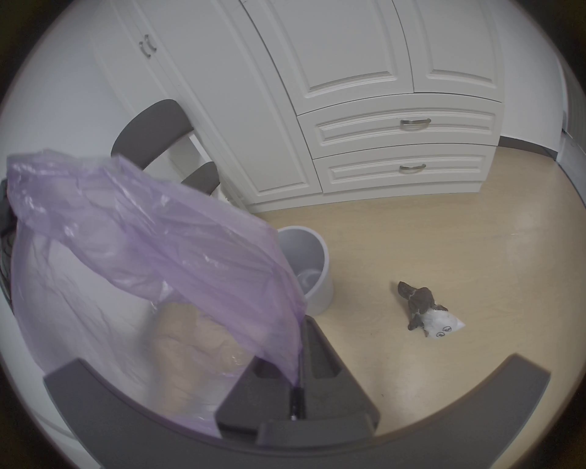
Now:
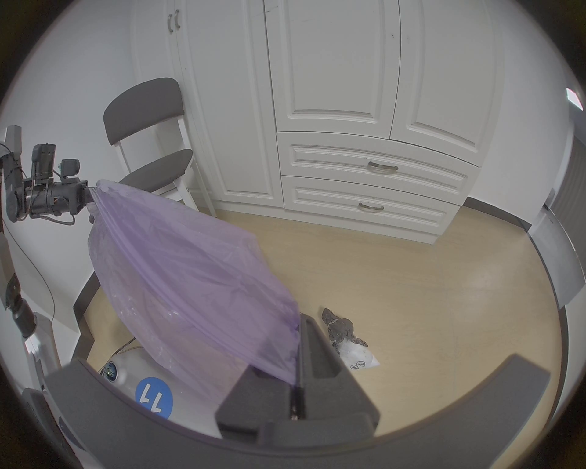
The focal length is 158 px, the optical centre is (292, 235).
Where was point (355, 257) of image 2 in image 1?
[410, 223]
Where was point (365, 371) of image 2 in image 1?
[451, 335]
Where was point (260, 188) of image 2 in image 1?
[293, 179]
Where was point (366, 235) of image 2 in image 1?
[413, 198]
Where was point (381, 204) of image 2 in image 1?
[422, 162]
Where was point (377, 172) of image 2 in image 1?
[411, 130]
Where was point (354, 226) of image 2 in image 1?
[398, 191]
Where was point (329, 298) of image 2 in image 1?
[397, 271]
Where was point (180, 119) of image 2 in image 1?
[192, 135]
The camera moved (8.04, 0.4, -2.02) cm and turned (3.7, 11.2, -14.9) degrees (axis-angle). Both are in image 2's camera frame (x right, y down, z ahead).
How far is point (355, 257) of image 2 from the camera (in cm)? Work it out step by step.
Match in image 1: (410, 223)
Lens distortion: too large to triangulate
Estimated depth ≈ 65.4 cm
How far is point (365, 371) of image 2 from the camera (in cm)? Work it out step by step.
Match in image 1: (451, 335)
Lens distortion: too large to triangulate
Estimated depth ≈ 35.8 cm
